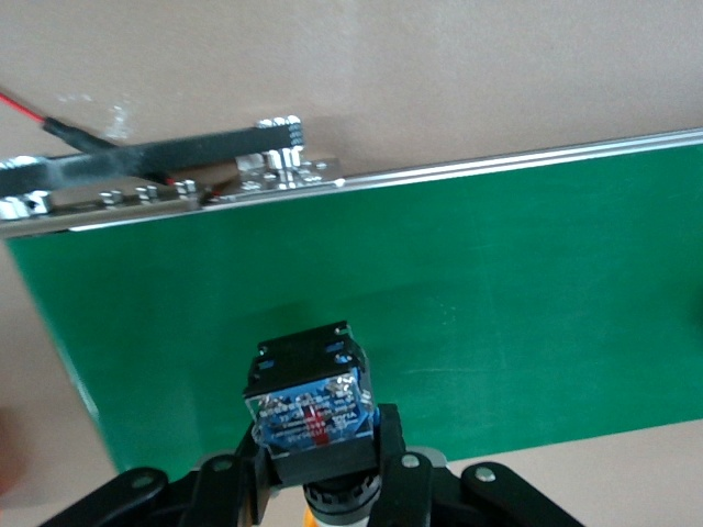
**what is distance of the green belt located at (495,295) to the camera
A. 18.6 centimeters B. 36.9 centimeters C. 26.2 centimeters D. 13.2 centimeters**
A

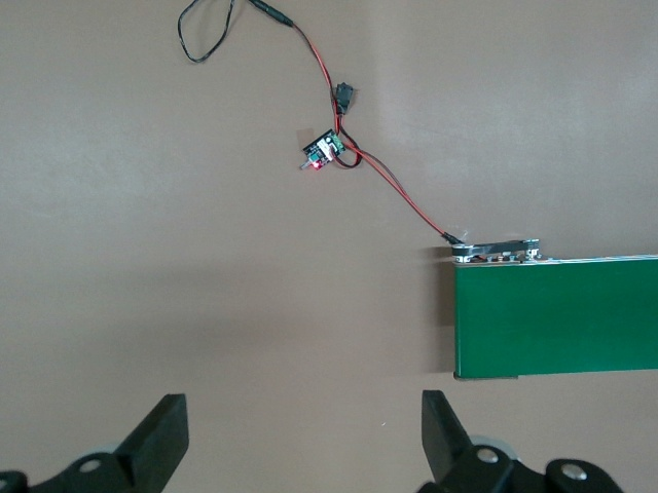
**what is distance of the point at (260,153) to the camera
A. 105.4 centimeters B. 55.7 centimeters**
B

